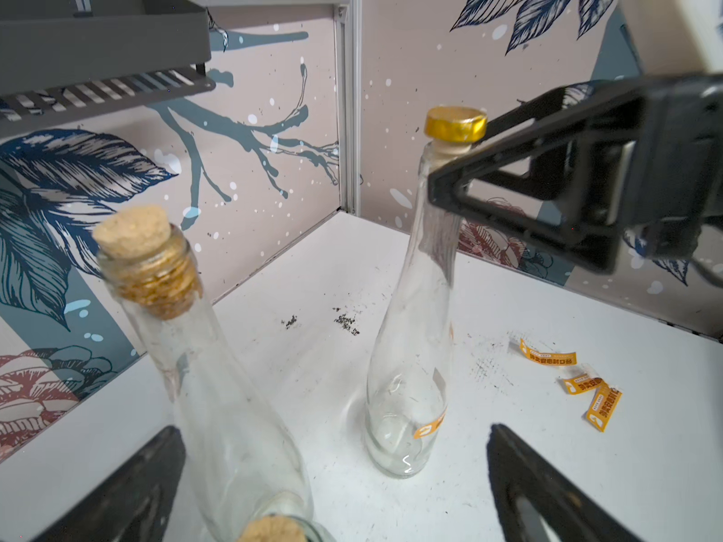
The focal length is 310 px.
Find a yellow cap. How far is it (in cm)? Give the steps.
Position in the image: (457, 125)
Endpoints: (425, 120), (485, 128)
Apparent size = √((485 − 425)² + (128 − 120)²) = 61 px
Physical size ≈ 2.8 cm
Distance from the camera = focal length × physical size ÷ apparent size = 310 × 2.8 ÷ 61 = 14.2 cm
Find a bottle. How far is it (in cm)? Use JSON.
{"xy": [411, 354], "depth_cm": 22.6}
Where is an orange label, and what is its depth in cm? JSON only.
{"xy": [541, 358], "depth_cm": 43.5}
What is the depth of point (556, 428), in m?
0.364
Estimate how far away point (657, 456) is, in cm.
33.8
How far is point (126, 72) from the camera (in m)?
0.240
